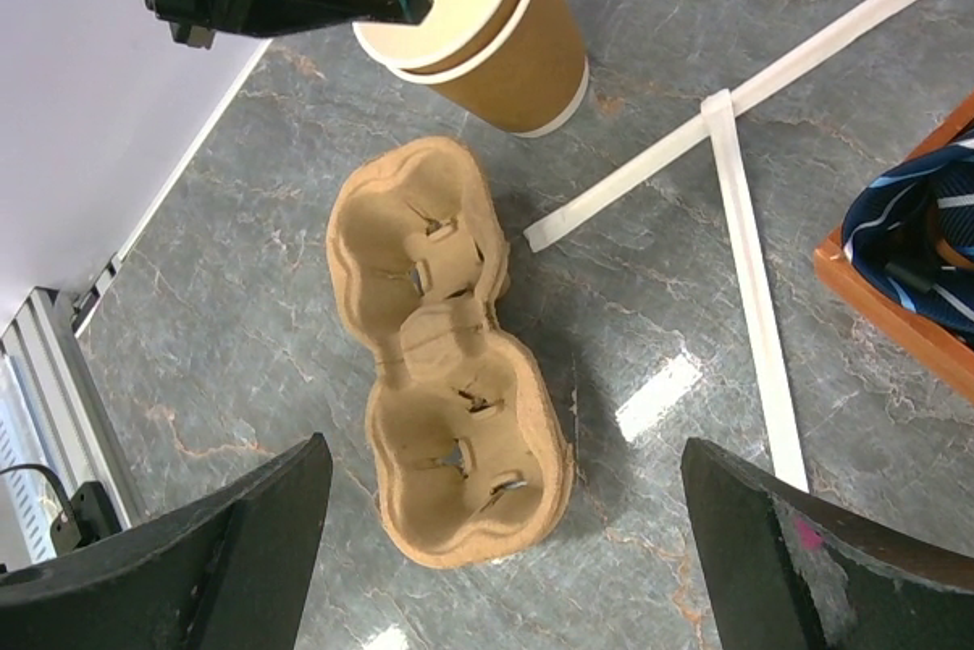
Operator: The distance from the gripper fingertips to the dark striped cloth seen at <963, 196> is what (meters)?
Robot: 0.177
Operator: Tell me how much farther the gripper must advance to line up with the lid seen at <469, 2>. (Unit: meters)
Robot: 0.196
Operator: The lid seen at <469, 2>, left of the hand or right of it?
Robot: left
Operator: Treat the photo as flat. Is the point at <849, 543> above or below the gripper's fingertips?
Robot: below
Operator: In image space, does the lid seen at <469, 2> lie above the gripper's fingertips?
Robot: yes
